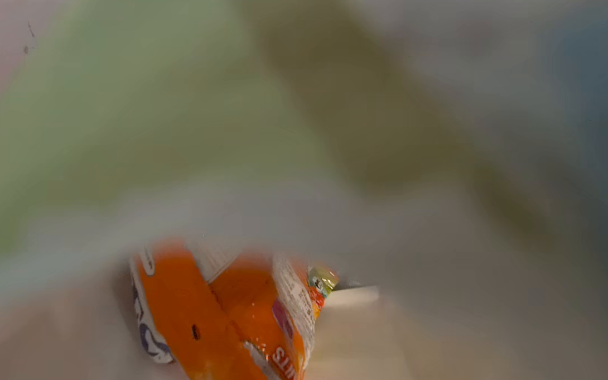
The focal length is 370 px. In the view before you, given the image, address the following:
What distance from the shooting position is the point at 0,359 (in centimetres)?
16.2

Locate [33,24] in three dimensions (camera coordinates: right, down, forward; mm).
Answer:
(-170, -97, 224)

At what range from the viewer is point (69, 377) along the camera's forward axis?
0.17m

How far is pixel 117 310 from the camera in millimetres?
195

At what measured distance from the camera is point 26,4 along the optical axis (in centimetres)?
22.6

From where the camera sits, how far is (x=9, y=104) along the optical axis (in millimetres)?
200

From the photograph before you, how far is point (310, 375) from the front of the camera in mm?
239

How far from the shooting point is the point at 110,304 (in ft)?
0.64

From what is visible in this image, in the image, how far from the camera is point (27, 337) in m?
0.17

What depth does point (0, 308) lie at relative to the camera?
168mm
